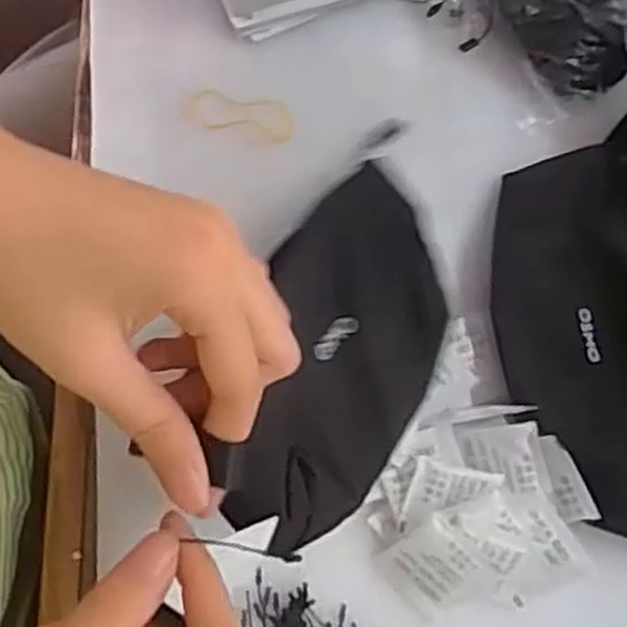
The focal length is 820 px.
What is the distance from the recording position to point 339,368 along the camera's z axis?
0.366 meters

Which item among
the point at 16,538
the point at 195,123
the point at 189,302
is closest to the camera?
the point at 189,302

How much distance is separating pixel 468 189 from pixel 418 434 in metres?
0.132

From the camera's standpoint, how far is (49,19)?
65.8 cm

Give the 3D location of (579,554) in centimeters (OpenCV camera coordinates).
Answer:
(11.7, 10.4, 41.5)

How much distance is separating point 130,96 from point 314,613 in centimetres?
26.9

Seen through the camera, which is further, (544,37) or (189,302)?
(544,37)

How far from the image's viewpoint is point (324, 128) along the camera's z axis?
43.5cm

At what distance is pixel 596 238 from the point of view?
443 mm

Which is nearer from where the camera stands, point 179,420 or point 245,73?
point 179,420

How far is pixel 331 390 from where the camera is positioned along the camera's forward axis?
361 millimetres

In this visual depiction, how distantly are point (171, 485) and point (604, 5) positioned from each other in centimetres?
33.3

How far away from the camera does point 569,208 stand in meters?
0.445

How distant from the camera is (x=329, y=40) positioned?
1.454ft

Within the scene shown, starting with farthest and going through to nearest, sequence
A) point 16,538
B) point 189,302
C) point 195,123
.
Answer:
1. point 195,123
2. point 16,538
3. point 189,302

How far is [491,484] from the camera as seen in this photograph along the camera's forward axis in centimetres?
40.3

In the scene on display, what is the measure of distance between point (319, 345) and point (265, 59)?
0.561 ft

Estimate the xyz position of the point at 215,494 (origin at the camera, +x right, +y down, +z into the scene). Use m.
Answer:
(-0.031, 0.054, 0.264)

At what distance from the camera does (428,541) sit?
400 millimetres

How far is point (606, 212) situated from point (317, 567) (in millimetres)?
227

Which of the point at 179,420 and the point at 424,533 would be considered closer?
the point at 179,420

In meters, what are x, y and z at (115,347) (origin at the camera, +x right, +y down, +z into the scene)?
(-0.057, 0.009, 0.235)

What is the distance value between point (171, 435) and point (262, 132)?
22.3 centimetres
